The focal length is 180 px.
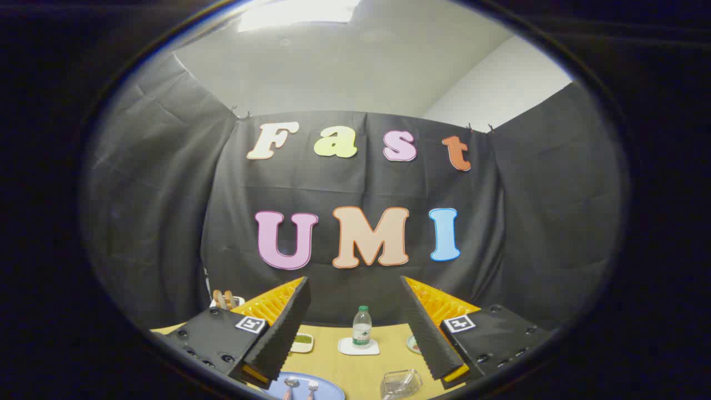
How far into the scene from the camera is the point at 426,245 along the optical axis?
0.748 metres

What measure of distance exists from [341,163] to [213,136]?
878 mm

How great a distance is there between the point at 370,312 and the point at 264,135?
3.833 feet

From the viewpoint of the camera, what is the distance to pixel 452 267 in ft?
2.353

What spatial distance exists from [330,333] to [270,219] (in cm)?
62.4

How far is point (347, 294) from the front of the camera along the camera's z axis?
2.260ft

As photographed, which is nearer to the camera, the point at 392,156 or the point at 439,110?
the point at 392,156

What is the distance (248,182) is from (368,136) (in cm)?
66.7

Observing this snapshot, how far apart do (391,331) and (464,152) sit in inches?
43.87

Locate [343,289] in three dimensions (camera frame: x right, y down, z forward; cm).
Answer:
(-6.3, 39.5, 69.3)

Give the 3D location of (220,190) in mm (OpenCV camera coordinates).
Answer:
(-728, -102, 752)

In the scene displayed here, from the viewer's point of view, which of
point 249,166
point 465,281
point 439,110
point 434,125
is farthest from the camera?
point 439,110

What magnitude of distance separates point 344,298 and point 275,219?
1.626ft

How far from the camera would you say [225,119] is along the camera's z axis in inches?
34.29

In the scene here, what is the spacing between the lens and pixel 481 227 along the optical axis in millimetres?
743

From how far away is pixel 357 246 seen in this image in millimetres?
737

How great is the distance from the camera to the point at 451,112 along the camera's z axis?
1.323 metres

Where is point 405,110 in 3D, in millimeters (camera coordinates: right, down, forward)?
(538, -1260, 1753)

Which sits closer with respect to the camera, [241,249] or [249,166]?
[241,249]

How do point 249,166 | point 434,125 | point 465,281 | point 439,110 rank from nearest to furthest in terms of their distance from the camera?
1. point 465,281
2. point 249,166
3. point 434,125
4. point 439,110

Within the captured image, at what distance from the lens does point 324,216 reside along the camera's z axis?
76.3 centimetres

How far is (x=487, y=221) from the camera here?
739 millimetres

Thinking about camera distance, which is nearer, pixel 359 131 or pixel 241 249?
pixel 241 249
